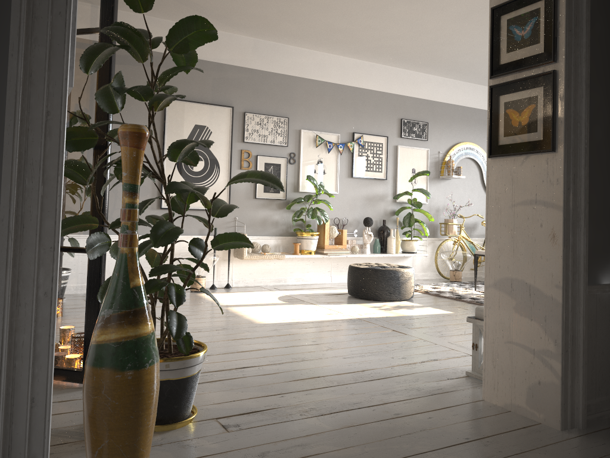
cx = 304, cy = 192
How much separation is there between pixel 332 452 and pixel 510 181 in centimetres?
144

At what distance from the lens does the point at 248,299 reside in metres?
5.32

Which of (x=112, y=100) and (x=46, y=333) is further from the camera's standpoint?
(x=112, y=100)

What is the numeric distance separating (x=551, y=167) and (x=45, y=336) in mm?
2044

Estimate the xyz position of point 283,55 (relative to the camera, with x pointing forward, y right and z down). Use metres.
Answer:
(6.60, -0.27, -1.72)

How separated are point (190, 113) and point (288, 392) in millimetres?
4071

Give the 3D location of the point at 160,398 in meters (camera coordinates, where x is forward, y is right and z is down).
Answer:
(2.07, -0.57, 0.81)

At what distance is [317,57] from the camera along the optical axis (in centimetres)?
685

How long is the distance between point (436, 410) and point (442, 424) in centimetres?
17

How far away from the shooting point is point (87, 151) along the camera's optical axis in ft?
8.67

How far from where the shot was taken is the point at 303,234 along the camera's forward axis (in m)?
6.37

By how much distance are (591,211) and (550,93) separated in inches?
22.8

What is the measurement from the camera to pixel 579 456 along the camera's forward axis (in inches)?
77.8

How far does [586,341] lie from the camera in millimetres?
2259

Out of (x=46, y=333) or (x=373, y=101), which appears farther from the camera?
(x=373, y=101)

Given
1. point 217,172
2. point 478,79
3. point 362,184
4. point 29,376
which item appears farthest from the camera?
point 478,79

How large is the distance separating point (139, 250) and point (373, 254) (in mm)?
4884

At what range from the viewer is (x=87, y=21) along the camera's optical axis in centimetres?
268

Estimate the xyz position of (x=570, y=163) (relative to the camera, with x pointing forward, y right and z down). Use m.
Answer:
(2.27, 1.14, -0.13)

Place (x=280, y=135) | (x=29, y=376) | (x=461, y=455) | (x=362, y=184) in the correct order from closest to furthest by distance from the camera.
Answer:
1. (x=29, y=376)
2. (x=461, y=455)
3. (x=280, y=135)
4. (x=362, y=184)

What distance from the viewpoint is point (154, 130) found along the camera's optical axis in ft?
7.25

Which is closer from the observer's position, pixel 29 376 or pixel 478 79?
pixel 29 376

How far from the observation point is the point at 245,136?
20.7 ft
